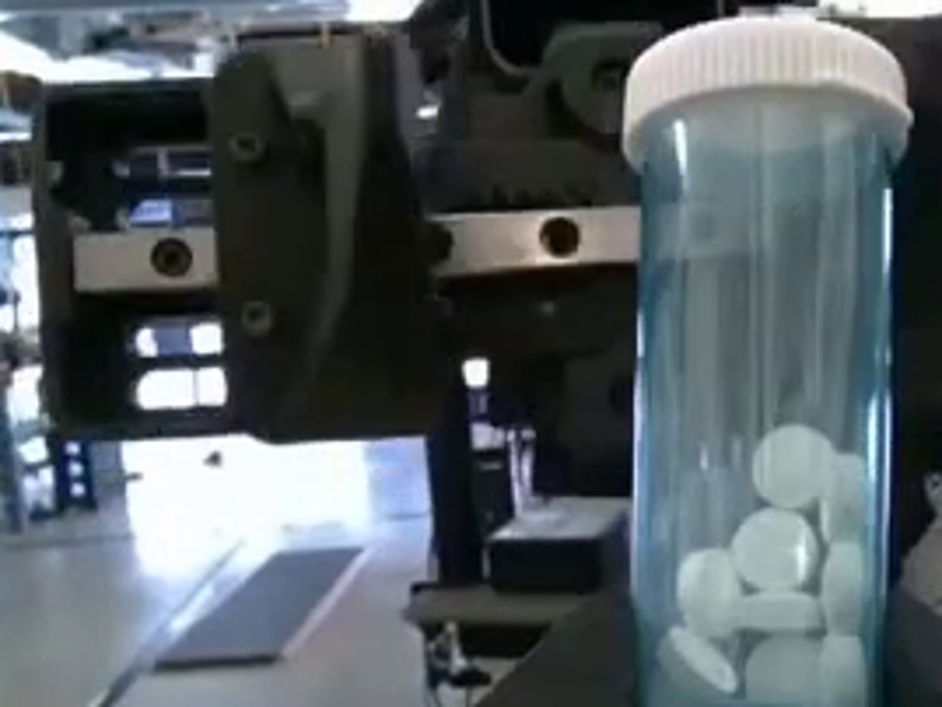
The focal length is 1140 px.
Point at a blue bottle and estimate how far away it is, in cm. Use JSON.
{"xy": [765, 400], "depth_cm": 9.7}
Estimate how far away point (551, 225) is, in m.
0.184
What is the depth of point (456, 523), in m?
1.107
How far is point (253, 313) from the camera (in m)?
0.168
